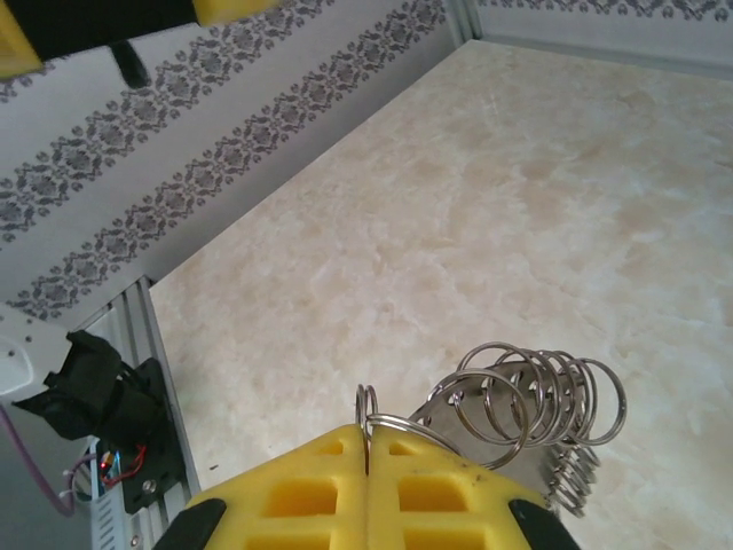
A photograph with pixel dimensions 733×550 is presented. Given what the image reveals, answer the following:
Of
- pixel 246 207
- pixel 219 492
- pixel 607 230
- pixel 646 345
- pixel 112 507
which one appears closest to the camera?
pixel 219 492

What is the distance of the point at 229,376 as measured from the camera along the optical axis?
0.528 metres

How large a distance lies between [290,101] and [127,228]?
33.6 cm

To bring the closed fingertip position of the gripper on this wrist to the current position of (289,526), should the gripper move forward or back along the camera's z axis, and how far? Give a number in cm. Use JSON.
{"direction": "back", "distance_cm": 3.4}

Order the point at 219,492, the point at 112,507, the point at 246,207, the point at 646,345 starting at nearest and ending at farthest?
the point at 219,492
the point at 646,345
the point at 112,507
the point at 246,207

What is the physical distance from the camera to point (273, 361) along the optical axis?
1.686ft

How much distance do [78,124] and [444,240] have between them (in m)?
0.528

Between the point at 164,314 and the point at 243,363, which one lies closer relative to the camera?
the point at 243,363

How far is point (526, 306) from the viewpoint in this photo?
42.0cm

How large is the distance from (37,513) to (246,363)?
11.95 inches

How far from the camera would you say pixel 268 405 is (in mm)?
478

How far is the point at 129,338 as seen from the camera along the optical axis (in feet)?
2.193

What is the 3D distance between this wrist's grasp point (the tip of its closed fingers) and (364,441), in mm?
11

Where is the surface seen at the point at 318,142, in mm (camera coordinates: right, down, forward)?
(-85, -245, 805)

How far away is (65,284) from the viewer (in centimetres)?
71.2

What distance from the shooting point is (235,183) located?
77.0 centimetres

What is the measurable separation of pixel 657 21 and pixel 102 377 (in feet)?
2.489

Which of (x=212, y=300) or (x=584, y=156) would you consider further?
(x=212, y=300)

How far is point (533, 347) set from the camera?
0.392 meters

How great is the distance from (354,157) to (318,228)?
0.153 meters

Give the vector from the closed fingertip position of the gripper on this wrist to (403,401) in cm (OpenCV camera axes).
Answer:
(3.3, 7.6, 31.9)

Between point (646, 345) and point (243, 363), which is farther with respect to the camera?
point (243, 363)

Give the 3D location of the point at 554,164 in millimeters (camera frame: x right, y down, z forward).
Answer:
(217, -133, 518)

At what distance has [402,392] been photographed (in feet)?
1.374

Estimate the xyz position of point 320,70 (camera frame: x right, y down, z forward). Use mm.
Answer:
(-78, -349, 747)

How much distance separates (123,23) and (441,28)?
804mm

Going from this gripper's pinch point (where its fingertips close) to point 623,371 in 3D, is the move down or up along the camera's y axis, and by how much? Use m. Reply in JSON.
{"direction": "down", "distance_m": 0.036}
